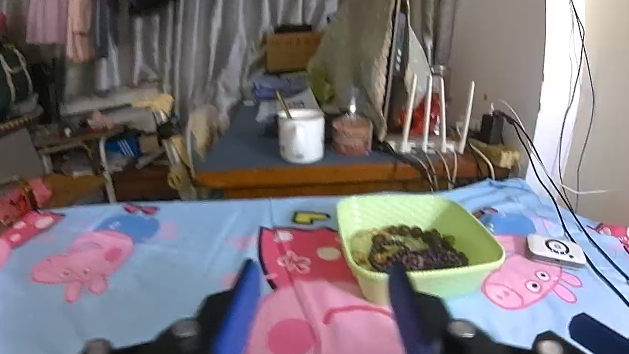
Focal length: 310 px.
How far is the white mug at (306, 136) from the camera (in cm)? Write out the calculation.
Real size ≈ 8.4 cm
Edges: (278, 136), (324, 136)
Apparent size = 324 − 278 = 46 px
Depth = focal length × real size ÷ apparent size = 310 × 8.4 ÷ 46 = 56.6 cm
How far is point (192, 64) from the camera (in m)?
1.56
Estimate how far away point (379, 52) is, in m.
0.56
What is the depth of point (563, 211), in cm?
47.4
